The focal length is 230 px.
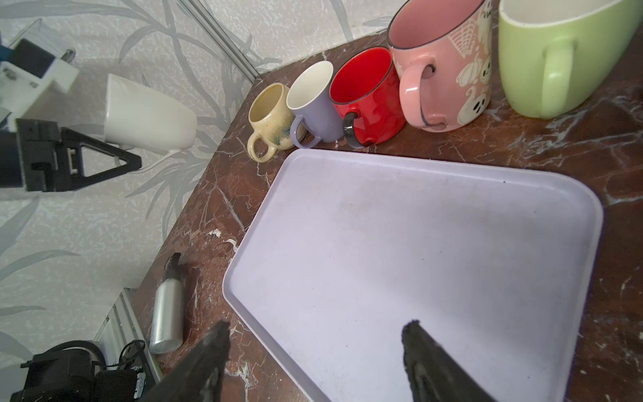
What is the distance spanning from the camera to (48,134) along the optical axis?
0.748 feet

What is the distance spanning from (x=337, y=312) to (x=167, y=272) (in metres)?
0.379

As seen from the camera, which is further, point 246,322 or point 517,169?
point 246,322

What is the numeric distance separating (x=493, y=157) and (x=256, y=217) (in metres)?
0.342

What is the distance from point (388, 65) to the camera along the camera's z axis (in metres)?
0.282

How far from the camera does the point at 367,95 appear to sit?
26.0 cm

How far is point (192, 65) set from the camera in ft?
2.187

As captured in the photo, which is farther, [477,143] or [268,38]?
[268,38]

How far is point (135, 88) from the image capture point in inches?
11.38

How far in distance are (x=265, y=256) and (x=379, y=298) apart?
192 millimetres

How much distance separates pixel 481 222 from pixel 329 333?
19.0cm

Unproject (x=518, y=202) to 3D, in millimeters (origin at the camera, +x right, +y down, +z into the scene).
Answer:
(188, 0, 207)

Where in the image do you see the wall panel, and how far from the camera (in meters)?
(87,226), 0.559 meters

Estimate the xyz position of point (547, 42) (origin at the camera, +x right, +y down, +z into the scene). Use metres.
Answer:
(0.168, -0.108, 0.163)

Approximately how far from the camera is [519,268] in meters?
0.188

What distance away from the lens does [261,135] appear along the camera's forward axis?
40.4cm

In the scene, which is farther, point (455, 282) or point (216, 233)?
point (216, 233)

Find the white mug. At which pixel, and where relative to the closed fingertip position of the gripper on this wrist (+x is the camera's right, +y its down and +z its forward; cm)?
(149, 118), offset (-20.9, -15.2, 19.7)

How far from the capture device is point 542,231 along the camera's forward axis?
0.189 metres
